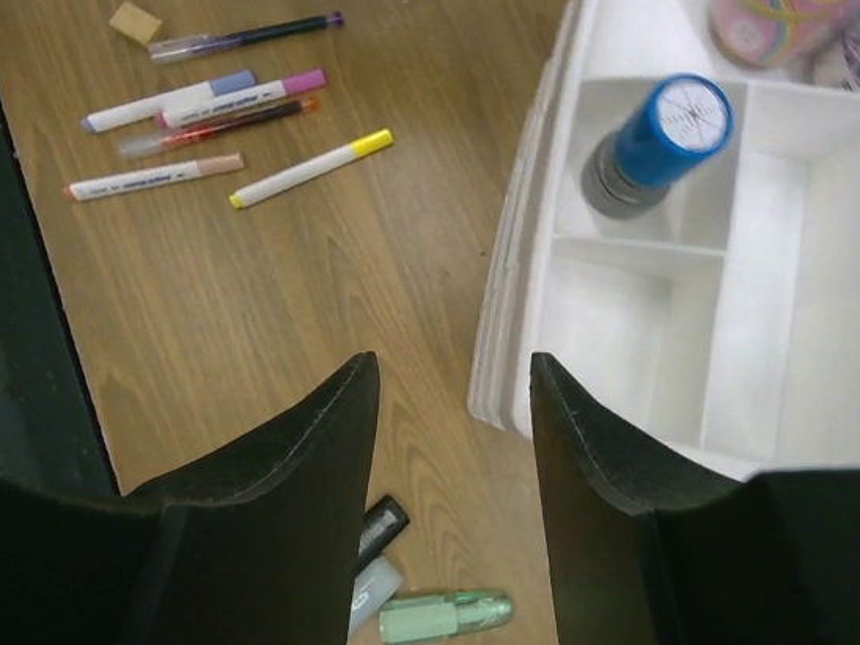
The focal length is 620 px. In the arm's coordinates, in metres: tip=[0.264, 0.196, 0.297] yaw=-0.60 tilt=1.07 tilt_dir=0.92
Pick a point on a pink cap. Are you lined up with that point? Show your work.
Pink cap: at (313, 77)
Going straight down, the gripper lands at: (431, 393)
Error right in the picture ≈ -0.087 m
Error up in the picture ≈ 0.226 m
Picture right, in the arm's axes = (cos(yaw), sin(yaw)) = (cos(-0.60), sin(-0.60)) = (0.825, -0.565)
Picture up, in the arm's axes = (-sin(yaw), cos(yaw)) = (0.565, 0.825)
Move = error right * picture right + error up * picture up = -0.087 * (0.825, -0.565) + 0.226 * (0.565, 0.825) = (0.056, 0.236) m
Target = tip + move = (0.264, 0.196) + (0.056, 0.236) = (0.320, 0.432) m
Length of the move = sqrt(0.056^2 + 0.236^2) = 0.243 m
Lined up (within 0.02 m)? 0.243 >= 0.02, so no
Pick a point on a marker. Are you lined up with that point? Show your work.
Marker: at (376, 140)
Going straight down, the gripper lands at: (431, 393)
Error right in the picture ≈ -0.040 m
Error up in the picture ≈ 0.180 m
Picture right, in the arm's axes = (cos(yaw), sin(yaw)) = (cos(-0.60), sin(-0.60)) = (0.825, -0.565)
Picture up, in the arm's axes = (-sin(yaw), cos(yaw)) = (0.565, 0.825)
Move = error right * picture right + error up * picture up = -0.040 * (0.825, -0.565) + 0.180 * (0.565, 0.825) = (0.069, 0.171) m
Target = tip + move = (0.264, 0.196) + (0.069, 0.171) = (0.333, 0.367) m
Length of the move = sqrt(0.069^2 + 0.171^2) = 0.184 m
Lined up (within 0.02 m)? 0.184 >= 0.02, so no
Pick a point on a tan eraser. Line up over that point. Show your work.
Tan eraser: at (129, 21)
Going straight down, the gripper lands at: (431, 393)
Error right in the picture ≈ -0.220 m
Error up in the picture ≈ 0.266 m
Picture right, in the arm's axes = (cos(yaw), sin(yaw)) = (cos(-0.60), sin(-0.60)) = (0.825, -0.565)
Picture up, in the arm's axes = (-sin(yaw), cos(yaw)) = (0.565, 0.825)
Move = error right * picture right + error up * picture up = -0.220 * (0.825, -0.565) + 0.266 * (0.565, 0.825) = (-0.031, 0.344) m
Target = tip + move = (0.264, 0.196) + (-0.031, 0.344) = (0.233, 0.540) m
Length of the move = sqrt((-0.031)^2 + 0.344^2) = 0.345 m
Lined up to begin with (within 0.02 m)? 0.345 >= 0.02, so no
